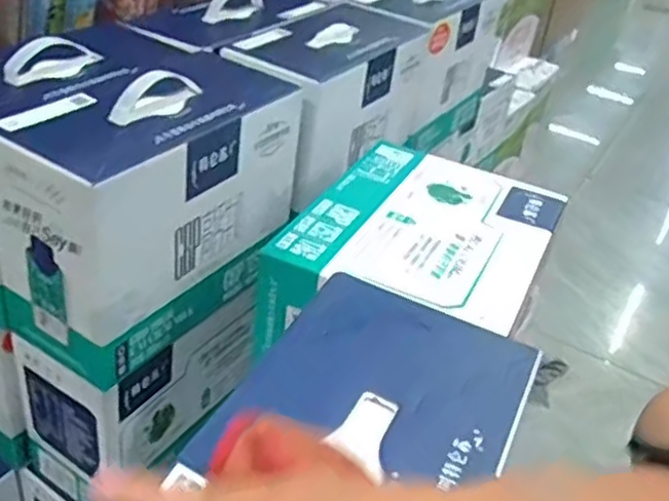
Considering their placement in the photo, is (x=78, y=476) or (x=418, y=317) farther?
(x=78, y=476)

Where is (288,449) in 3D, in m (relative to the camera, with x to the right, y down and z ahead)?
(-0.019, 0.082, 0.295)

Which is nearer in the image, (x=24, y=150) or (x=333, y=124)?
(x=24, y=150)

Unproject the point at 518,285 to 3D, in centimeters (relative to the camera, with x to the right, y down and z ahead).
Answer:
(14.4, 2.8, 56.9)

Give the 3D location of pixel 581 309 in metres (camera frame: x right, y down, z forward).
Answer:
(0.513, 0.123, 1.517)

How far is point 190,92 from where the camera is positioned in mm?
648

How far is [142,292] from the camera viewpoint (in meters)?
0.605

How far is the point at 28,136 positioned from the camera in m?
0.547

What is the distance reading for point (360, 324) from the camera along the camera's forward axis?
37.9 centimetres

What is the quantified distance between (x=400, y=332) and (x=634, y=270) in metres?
1.318

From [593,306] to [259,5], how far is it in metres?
1.013

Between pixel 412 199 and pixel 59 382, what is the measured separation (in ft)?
1.227

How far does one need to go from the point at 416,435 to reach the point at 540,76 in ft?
5.477

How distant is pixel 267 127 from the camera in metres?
0.673

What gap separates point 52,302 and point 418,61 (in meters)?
0.556

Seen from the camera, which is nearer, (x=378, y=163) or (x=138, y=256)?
(x=138, y=256)

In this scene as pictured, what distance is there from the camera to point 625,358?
4.606 feet

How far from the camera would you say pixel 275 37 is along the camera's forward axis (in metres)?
0.820

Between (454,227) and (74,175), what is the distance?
33.9 centimetres

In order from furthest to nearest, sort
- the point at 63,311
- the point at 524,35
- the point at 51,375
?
1. the point at 524,35
2. the point at 51,375
3. the point at 63,311

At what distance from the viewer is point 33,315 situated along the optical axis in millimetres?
624

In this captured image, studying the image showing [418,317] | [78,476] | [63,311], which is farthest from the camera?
[78,476]

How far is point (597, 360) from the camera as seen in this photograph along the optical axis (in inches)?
51.46
